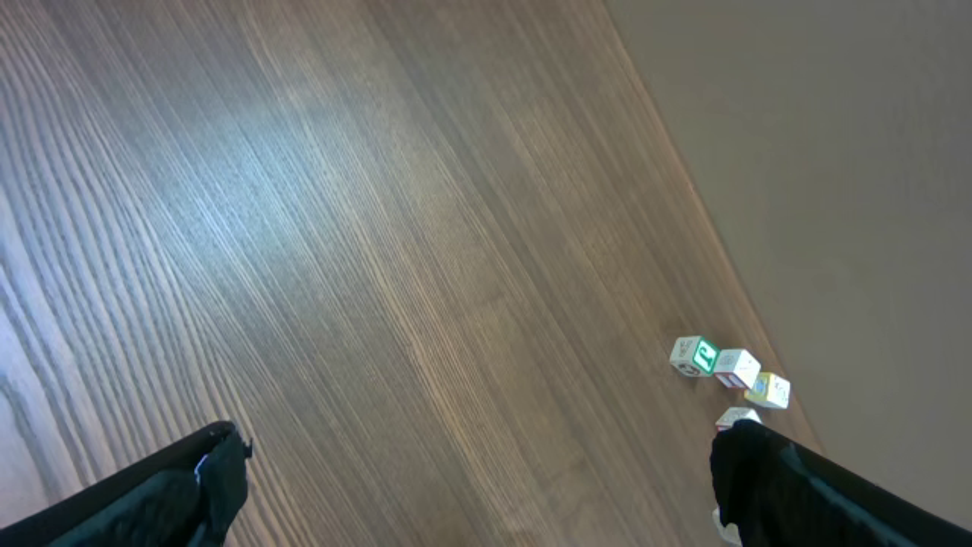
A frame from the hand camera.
Q: Judging by the image, how wide do you think the cube seen at (693, 351) is? Give it in centimeters.
A: about 4.5 centimeters
